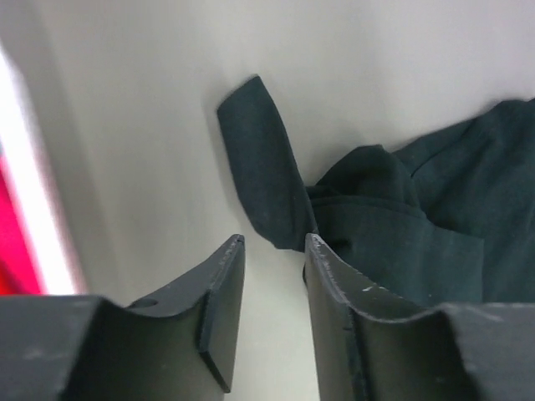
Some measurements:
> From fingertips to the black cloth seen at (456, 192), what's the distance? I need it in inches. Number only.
9.6
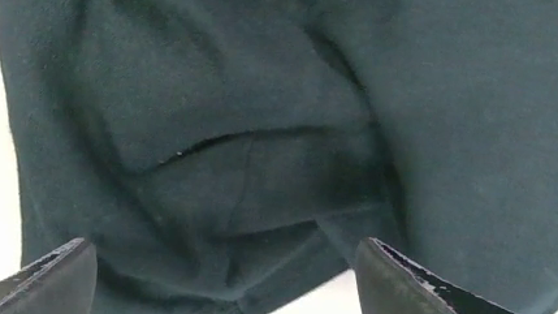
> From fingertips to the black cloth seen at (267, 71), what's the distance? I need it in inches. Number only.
2.4
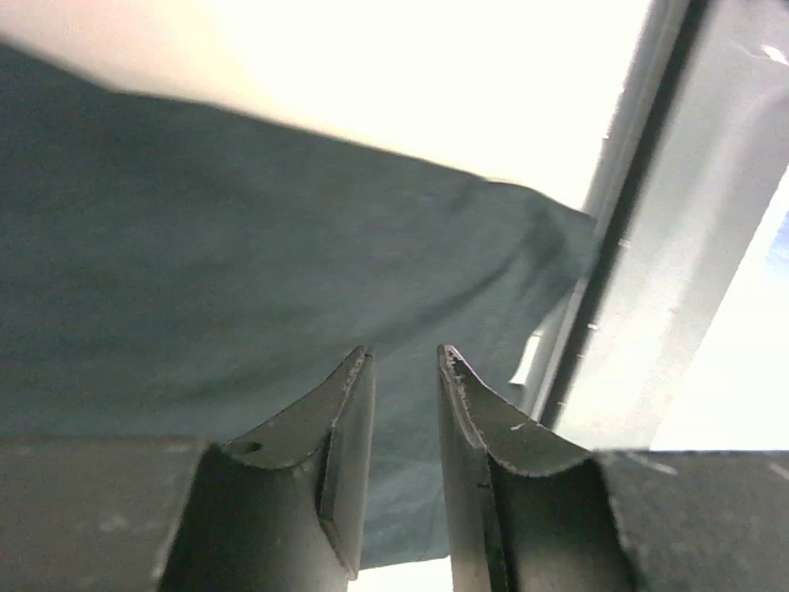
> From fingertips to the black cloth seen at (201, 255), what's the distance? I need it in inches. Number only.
3.2
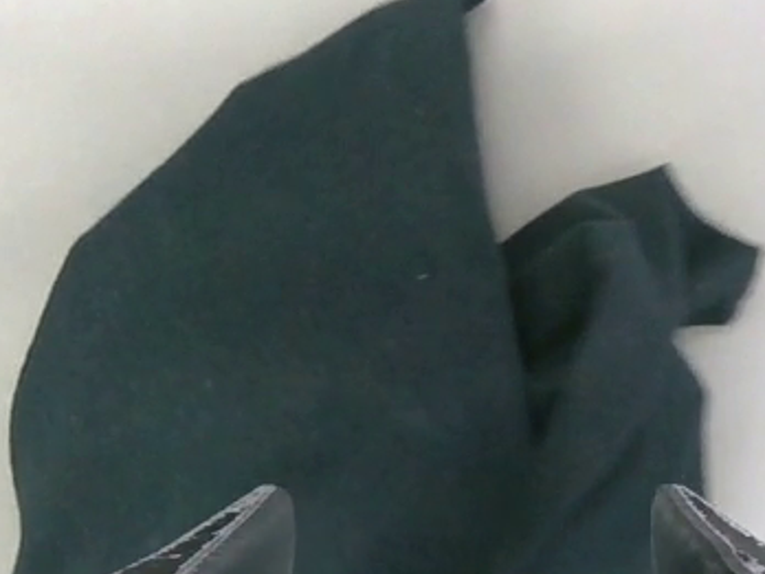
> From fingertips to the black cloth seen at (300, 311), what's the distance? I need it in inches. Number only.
3.3
